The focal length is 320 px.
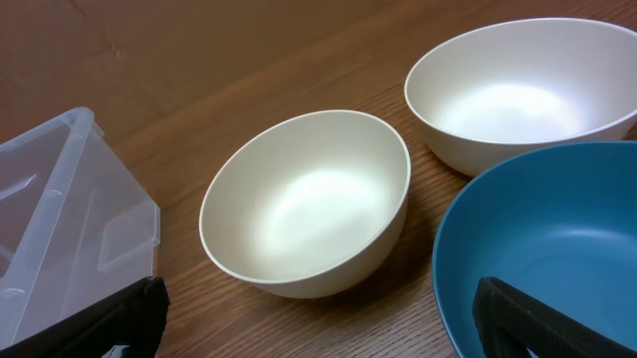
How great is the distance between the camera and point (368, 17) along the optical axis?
58.2cm

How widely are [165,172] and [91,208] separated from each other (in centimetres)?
19.7

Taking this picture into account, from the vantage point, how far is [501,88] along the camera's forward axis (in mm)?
316

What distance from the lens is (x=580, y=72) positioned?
0.270m

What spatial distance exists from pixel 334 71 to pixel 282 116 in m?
0.115

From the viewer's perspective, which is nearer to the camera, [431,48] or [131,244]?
[131,244]

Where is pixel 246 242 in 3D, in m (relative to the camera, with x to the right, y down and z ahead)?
(-0.060, 0.056, 0.279)

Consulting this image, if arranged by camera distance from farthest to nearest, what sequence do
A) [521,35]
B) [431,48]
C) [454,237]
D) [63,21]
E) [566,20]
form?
[63,21], [431,48], [521,35], [566,20], [454,237]

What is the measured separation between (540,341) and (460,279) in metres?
0.138

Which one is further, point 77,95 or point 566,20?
point 77,95

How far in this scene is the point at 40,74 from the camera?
0.492 metres

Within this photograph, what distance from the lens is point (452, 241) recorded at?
0.620 ft

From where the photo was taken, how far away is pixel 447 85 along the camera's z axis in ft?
1.046

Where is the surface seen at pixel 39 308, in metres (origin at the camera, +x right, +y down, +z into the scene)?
(-0.148, 0.070, 0.171)

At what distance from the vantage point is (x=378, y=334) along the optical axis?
21.2cm

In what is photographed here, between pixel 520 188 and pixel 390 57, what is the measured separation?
308 mm

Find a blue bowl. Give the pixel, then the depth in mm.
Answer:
(557,239), 212 mm

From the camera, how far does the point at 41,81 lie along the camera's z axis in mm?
497
